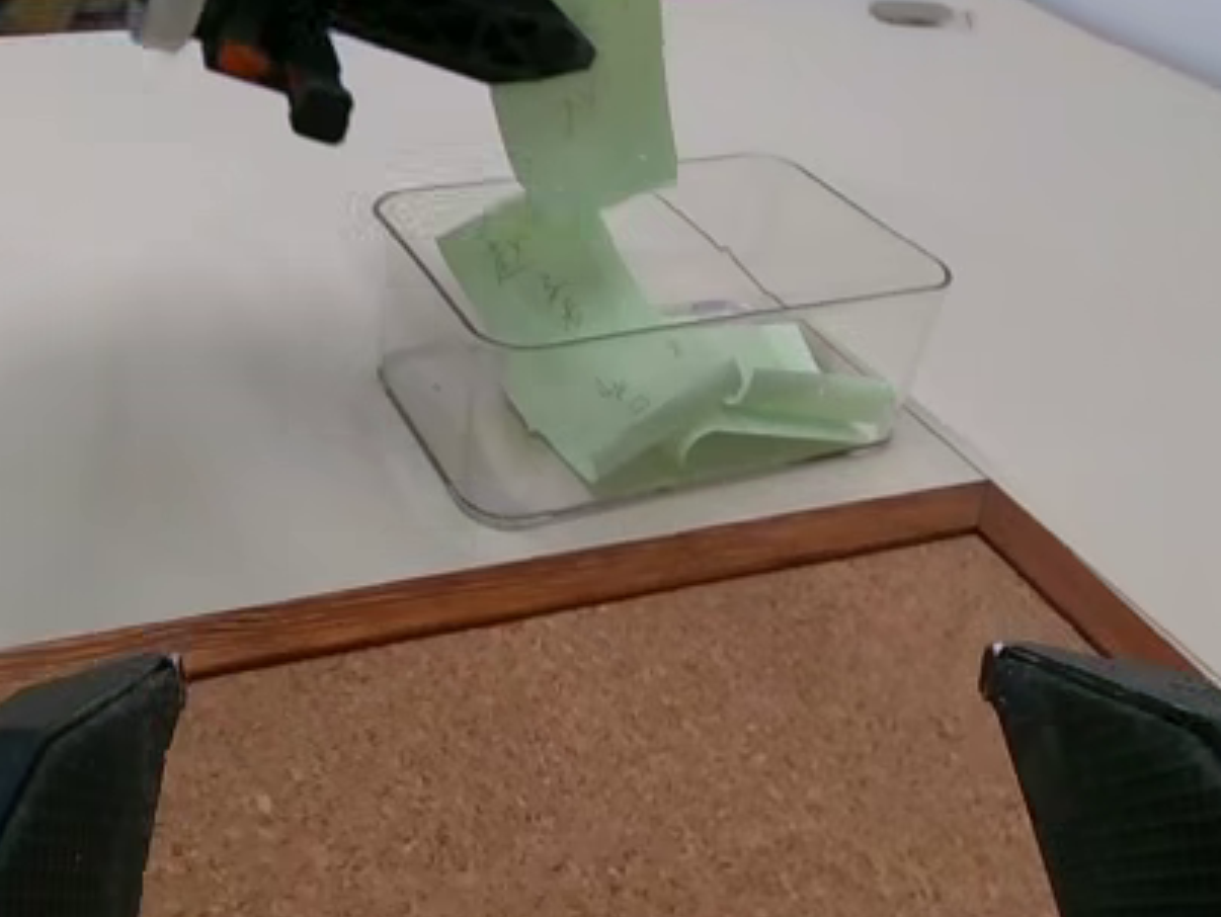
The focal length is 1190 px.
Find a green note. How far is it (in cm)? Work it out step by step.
Pixel: (587, 138)
Endpoints: (492, 91), (662, 75)
Size in pixels = √((662 - 492)² + (91 - 75)²) = 171 px
Actual size ≈ 5.0 cm
Depth = focal length · actual size / size in pixels = 1190 · 5.0 / 171 = 34.8 cm
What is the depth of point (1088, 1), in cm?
76.6
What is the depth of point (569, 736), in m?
0.253
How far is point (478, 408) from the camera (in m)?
0.343
